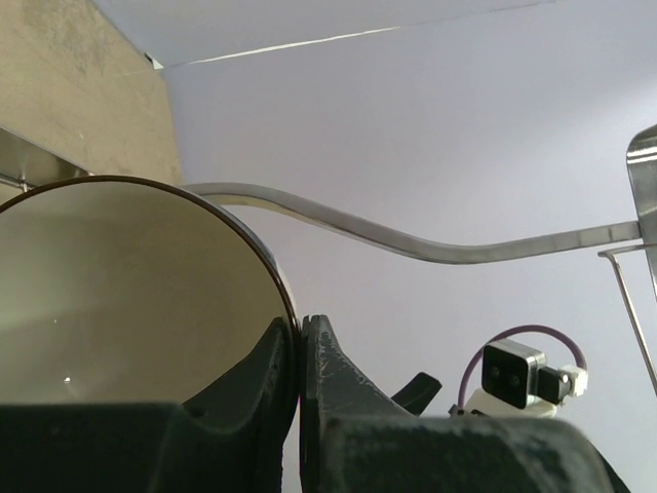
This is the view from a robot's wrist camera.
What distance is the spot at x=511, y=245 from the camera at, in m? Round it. Measured from the camera, the spot at x=511, y=245 is 0.23 metres away.
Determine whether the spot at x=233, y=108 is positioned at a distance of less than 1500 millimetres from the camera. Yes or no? yes
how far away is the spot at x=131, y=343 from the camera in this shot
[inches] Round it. Along the camera's viewing axis, the spot at x=131, y=343 is 6 inches out.
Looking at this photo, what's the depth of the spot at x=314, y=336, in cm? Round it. The distance from the camera to the spot at x=314, y=336 is 12 centimetres.
